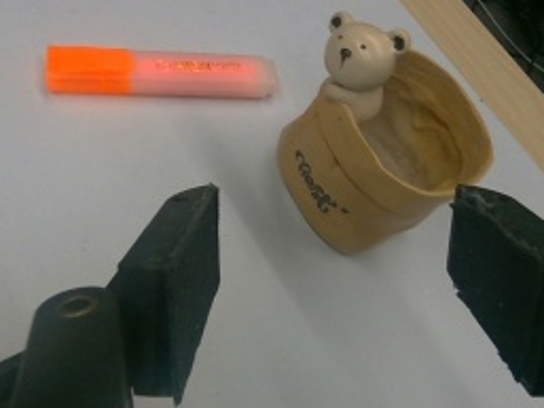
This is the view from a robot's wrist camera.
What's the depth to the tan cup at (x=371, y=174)?
Options: 33.7 cm | 62.1 cm | 18.2 cm
-> 18.2 cm
Would you mind estimating how wide the orange highlighter at (x=87, y=70) is?
Options: 1.1 cm | 2.3 cm
-> 2.3 cm
Give an estimate of the overall length of the orange highlighter at (x=87, y=70).
Options: 11.7 cm | 25.0 cm
-> 11.7 cm
Estimate how far from the lens the orange highlighter at (x=87, y=70) is.
Options: 22.9 cm | 14.5 cm
-> 22.9 cm
